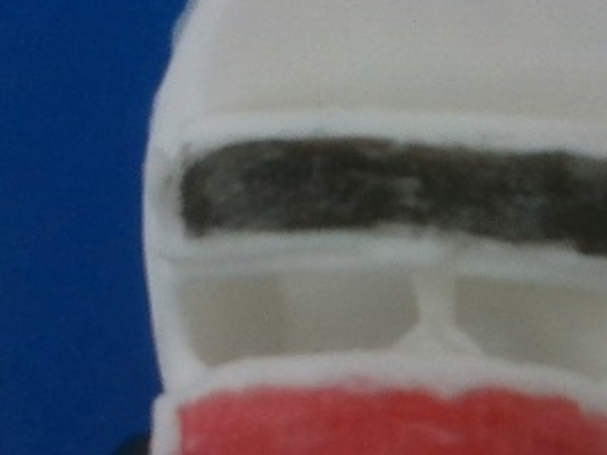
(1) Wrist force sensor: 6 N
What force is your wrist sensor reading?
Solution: My wrist force sensor reads 6 N.
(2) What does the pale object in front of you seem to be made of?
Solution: It may be moulded plastic, but the blur makes it hard to be sure.
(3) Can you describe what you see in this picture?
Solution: A blurry close-up shows part of a white object with a dark band, pale recessed panels and a red area, against a plain blue background.
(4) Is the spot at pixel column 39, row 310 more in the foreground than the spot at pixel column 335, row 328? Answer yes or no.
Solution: No.
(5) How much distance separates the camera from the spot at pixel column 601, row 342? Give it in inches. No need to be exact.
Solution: About 4 in.
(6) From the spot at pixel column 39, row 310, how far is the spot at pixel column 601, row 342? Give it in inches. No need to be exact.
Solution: About 3 in.
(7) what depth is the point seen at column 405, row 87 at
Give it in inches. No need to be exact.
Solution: About 4 in.
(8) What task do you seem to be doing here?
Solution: Unclear, perhaps viewing an object up close
